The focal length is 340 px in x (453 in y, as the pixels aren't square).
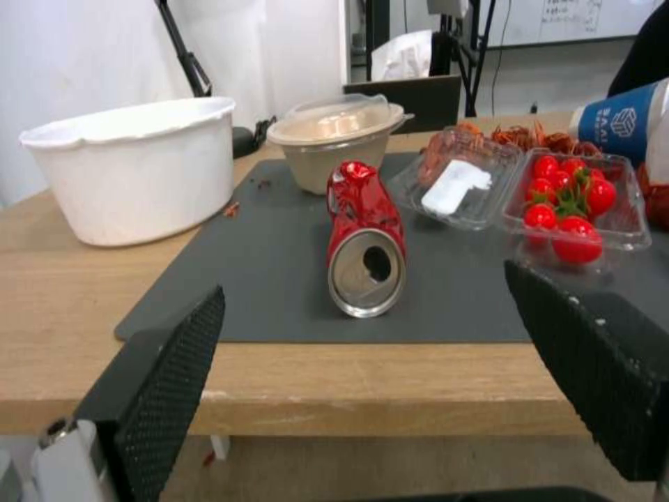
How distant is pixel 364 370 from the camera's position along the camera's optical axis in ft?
0.687

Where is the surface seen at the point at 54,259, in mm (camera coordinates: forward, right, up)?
(360, -299, -6)

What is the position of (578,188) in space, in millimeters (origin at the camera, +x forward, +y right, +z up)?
(325, 236, 46)

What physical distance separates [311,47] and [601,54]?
2793mm

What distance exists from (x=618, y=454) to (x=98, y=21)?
969 mm

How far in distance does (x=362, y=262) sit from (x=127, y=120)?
438mm

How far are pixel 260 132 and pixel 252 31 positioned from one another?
18.1cm

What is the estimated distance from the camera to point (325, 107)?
45.0cm

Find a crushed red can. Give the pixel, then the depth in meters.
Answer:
(364, 237), 0.224 meters

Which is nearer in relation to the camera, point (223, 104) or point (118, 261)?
point (118, 261)

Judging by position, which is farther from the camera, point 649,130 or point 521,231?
point 649,130

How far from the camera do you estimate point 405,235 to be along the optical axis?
339 millimetres

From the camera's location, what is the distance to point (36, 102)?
2.615ft

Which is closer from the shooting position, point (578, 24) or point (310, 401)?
point (310, 401)

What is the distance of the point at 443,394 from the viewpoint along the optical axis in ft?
0.624

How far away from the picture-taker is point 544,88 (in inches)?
101.72

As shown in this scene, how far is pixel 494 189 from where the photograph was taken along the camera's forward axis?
0.363 metres

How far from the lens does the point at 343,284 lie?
238 millimetres
